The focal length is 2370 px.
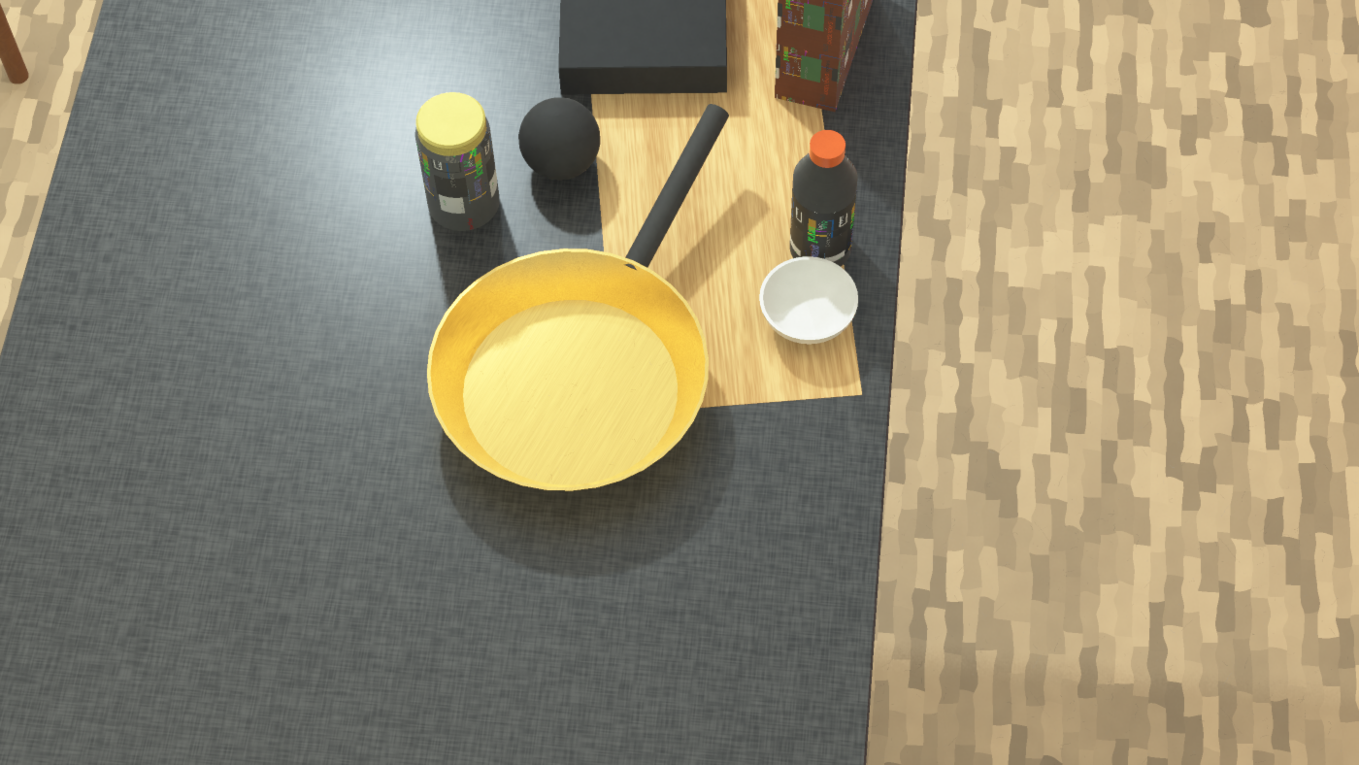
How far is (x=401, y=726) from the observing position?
6.235 ft

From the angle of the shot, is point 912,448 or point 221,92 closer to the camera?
point 221,92

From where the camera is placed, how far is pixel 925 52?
330.0 centimetres

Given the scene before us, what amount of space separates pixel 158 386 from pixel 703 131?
1.733 feet

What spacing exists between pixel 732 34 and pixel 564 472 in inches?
19.53

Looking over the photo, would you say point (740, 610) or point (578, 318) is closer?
point (740, 610)

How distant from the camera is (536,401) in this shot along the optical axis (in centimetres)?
204.6

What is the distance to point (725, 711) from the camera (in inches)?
74.95

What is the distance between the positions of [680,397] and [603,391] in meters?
0.068

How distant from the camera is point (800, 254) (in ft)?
6.901

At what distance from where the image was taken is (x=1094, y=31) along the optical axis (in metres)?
3.315

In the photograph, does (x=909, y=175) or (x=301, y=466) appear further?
(x=909, y=175)

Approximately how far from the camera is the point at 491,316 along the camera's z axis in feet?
6.820

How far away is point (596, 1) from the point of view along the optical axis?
2.223 meters

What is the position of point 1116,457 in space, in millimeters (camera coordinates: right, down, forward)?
(549, 94, 2972)

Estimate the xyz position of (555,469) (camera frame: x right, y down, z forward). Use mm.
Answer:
(-105, 74, 2012)

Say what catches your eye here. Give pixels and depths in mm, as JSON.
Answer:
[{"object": "bottle", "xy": [823, 201], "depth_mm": 2020}, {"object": "jar", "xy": [457, 161], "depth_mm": 2046}]

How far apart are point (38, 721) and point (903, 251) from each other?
1537 millimetres
